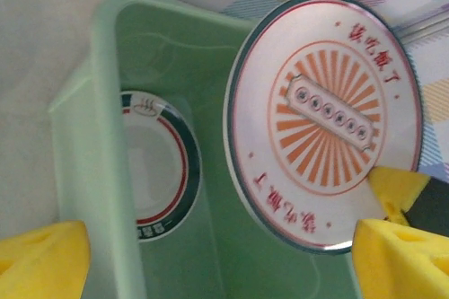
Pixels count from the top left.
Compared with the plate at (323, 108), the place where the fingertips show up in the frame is lower.
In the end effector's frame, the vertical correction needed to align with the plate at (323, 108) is 4.1 cm down.
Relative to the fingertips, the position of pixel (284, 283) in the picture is lower.
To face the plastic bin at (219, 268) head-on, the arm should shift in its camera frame down.
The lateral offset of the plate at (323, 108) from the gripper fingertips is 7.6 cm right.
